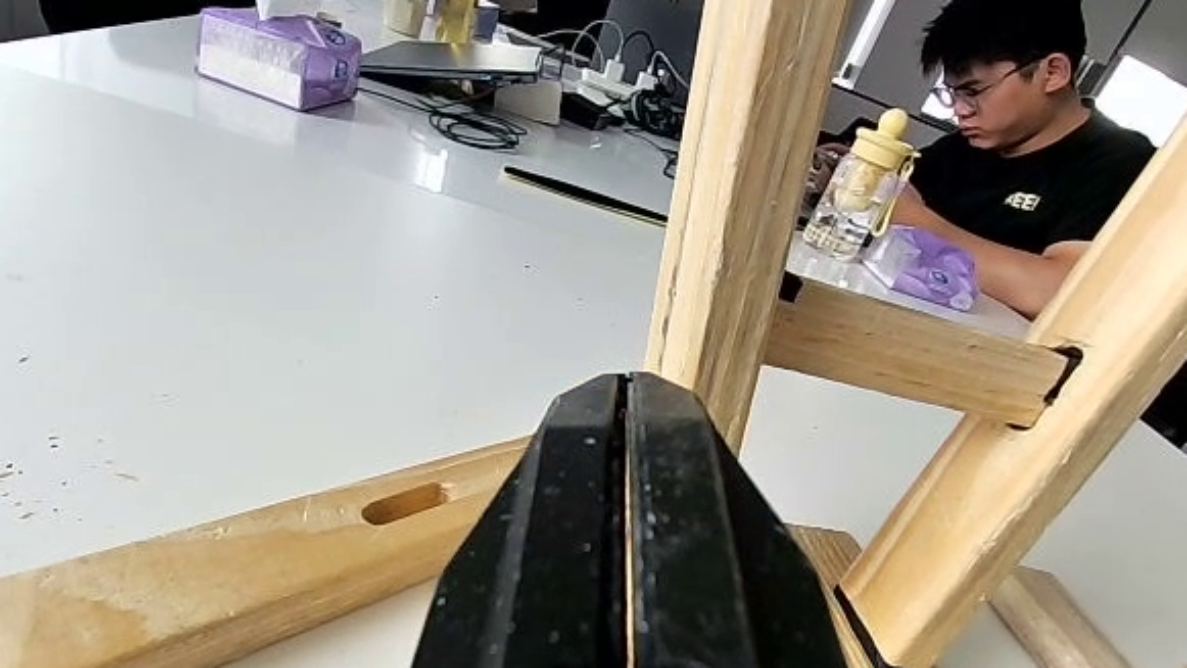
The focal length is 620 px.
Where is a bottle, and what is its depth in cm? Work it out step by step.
Location: (855, 209)
Edges: (839, 169), (896, 198)
Apparent size = sqrt((896 - 839)^2 + (198 - 169)^2) = 64 px
Real size: about 7.9 cm
Depth = focal length * real size / apparent size = 620 * 7.9 / 64 = 76.5 cm
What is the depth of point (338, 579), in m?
0.18
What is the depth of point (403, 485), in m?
0.21
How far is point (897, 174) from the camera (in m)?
0.77
